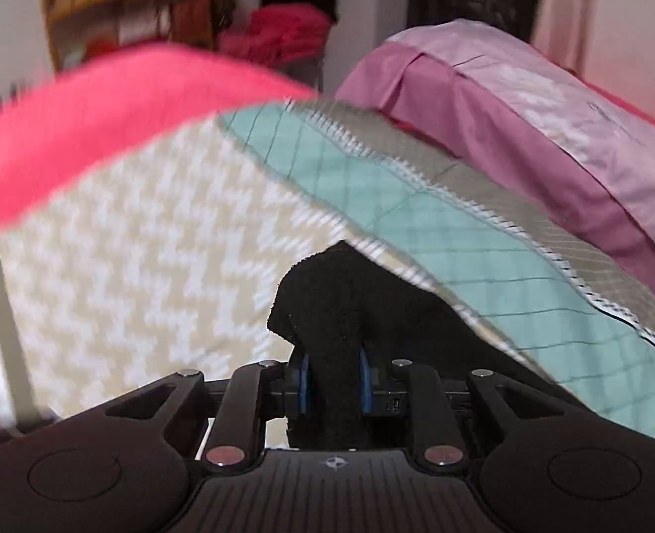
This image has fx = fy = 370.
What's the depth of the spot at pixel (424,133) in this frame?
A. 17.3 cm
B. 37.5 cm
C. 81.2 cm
C.

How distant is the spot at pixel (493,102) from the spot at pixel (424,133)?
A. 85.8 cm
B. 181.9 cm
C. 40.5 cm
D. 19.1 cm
D.

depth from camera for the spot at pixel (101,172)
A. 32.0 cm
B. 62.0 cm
A.

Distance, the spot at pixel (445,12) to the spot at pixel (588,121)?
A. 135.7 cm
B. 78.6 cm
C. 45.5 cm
A.

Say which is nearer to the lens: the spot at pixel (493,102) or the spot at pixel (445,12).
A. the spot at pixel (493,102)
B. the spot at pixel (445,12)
A.

